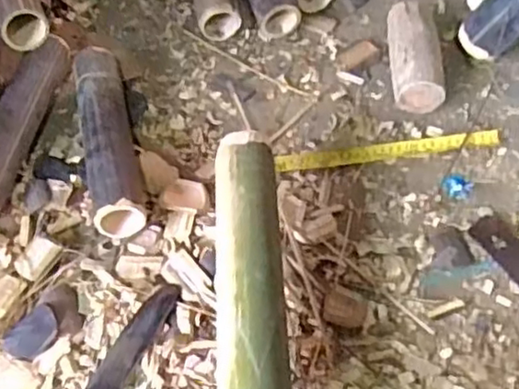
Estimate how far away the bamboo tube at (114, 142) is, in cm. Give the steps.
Opposite edges: (91, 45), (123, 240)
Physical span: about 23.5 cm
Span in pixels = sqrt((123 - 91)^2 + (240 - 45)^2) = 198 px
Focal length: about 660 px
Depth = focal length * physical span / span in pixels = 660 * 23.5 / 198 = 78.3 cm
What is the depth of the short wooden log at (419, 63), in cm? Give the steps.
Opposite edges: (408, 0), (421, 114)
Physical span: about 14.7 cm
Span in pixels = sqrt((421 - 408)^2 + (114 - 0)^2) = 115 px
Depth = focal length * physical span / span in pixels = 660 * 14.7 / 115 = 84.4 cm
